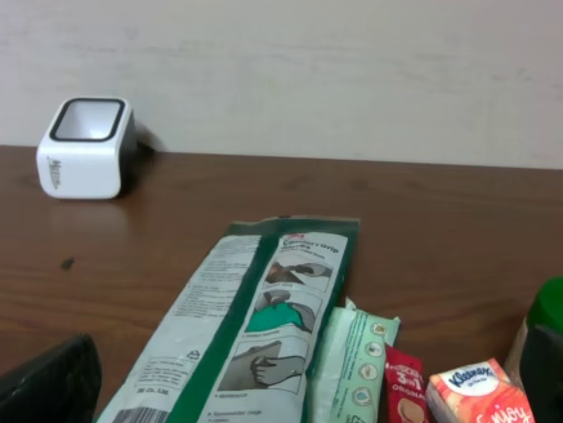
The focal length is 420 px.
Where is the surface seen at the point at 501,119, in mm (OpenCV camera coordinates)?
(317, -133, 584)

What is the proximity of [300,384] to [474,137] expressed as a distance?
0.502 metres

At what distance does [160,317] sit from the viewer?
0.337 meters

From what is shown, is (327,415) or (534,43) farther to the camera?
(534,43)

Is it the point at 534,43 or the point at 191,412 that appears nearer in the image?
the point at 191,412

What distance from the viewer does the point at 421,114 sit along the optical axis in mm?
585

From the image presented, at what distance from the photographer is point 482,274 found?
0.395 m

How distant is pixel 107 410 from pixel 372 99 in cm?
48.4

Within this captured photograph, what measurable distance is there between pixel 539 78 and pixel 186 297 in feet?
1.780

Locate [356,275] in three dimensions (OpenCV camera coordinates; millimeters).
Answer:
(70, 60, 388)

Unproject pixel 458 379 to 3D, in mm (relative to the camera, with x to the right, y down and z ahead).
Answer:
(110, 105, 254)

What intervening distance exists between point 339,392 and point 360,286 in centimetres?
13.0

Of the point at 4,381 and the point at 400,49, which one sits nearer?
the point at 4,381

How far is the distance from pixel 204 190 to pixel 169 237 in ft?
0.356

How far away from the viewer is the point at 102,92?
587mm

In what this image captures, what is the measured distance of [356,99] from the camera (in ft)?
1.900

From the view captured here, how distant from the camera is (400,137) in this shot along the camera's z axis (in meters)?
0.604

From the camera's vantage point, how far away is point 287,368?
0.242 m

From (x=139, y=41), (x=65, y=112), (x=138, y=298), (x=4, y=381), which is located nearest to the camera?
(x=4, y=381)

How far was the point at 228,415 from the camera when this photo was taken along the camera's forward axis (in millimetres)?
227

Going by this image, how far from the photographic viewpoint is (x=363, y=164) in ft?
2.000

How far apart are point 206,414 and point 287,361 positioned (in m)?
0.053

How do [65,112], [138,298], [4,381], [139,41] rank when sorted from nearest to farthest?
[4,381], [138,298], [65,112], [139,41]
